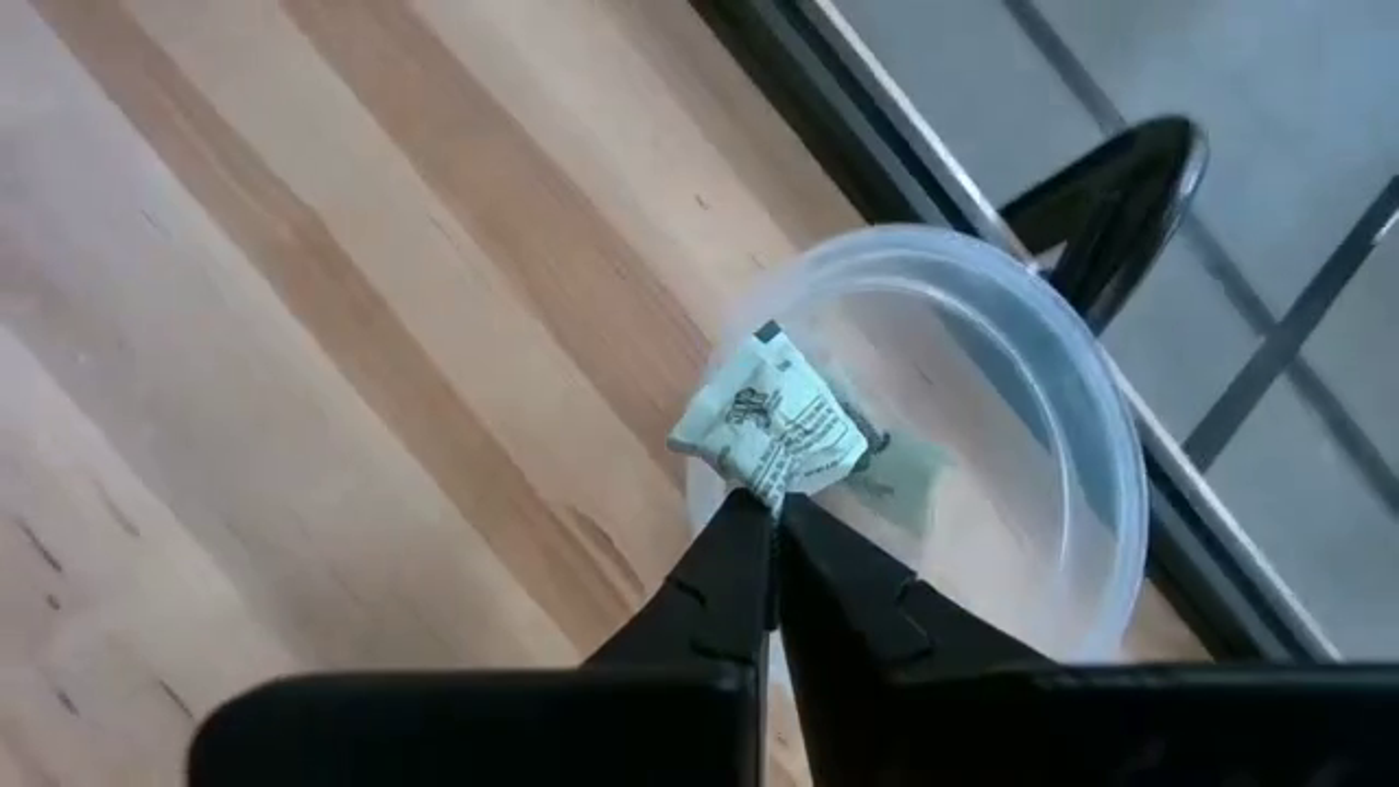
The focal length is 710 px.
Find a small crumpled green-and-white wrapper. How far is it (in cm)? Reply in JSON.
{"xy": [770, 429], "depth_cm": 11.0}
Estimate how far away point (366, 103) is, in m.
0.176
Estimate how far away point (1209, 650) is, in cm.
21.9
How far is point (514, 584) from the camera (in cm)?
16.5
